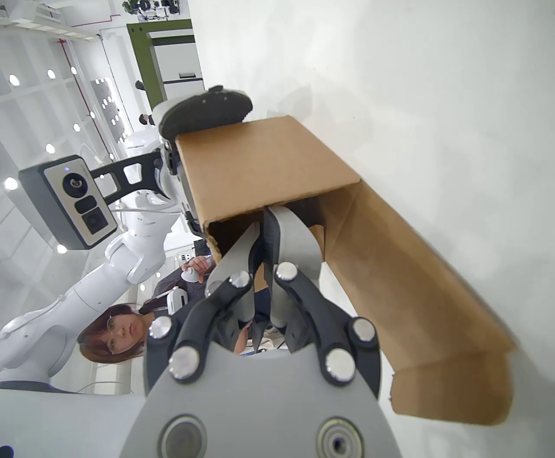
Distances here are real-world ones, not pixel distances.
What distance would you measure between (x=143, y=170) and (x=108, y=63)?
7643 mm

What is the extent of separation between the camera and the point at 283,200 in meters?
0.10

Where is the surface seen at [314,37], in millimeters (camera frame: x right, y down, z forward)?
(23, -93, 98)

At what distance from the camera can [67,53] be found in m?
4.74

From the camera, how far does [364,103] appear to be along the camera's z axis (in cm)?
8.3

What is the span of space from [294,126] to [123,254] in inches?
17.84

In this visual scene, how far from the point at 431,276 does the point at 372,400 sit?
52 mm

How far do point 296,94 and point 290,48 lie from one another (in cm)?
2.6

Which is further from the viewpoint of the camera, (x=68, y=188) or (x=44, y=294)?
(x=44, y=294)

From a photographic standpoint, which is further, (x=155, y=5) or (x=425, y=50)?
(x=155, y=5)

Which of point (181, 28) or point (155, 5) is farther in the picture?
point (155, 5)

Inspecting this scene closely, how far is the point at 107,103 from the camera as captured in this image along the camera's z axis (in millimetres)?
5530

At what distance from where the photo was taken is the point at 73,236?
14.3 centimetres

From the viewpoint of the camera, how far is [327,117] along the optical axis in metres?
0.11

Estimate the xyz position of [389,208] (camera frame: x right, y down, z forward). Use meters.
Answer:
(0.053, -0.006, 0.088)

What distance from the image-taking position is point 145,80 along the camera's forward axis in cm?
71.8

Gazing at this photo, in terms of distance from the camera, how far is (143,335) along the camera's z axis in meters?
0.82
